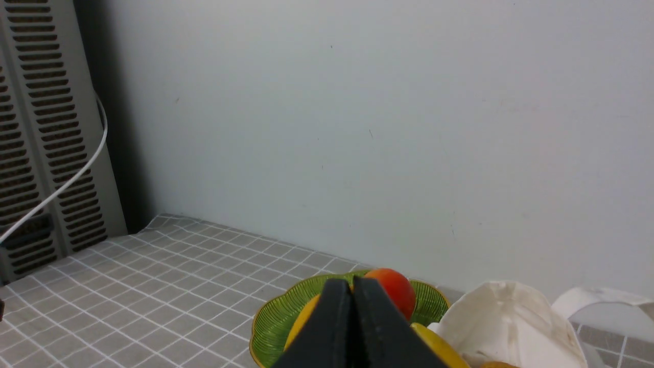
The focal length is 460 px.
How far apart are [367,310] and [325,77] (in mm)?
639

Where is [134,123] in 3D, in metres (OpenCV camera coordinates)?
(-0.461, -0.156, 1.060)

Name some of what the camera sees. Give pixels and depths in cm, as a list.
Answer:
- plate (276, 322): 61.2 cm
- vented grey panel (46, 128): 88.9 cm

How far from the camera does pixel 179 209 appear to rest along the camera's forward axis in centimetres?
106.6

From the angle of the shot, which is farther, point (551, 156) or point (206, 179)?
point (206, 179)

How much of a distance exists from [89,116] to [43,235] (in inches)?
9.96

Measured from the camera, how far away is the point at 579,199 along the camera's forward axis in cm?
54.4

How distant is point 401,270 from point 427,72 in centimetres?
31.1

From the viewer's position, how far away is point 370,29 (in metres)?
0.634

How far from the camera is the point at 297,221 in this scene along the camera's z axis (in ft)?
2.770

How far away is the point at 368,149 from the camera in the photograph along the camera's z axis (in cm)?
69.8

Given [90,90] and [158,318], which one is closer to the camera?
[158,318]

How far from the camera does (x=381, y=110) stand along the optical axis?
66.2 centimetres

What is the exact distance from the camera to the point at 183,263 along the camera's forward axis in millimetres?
846

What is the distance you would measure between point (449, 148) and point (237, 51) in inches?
16.03

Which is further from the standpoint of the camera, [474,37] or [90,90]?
[90,90]

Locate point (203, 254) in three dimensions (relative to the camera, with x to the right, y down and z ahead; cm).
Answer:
(-25.2, 11.7, 87.7)

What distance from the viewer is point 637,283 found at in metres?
0.535
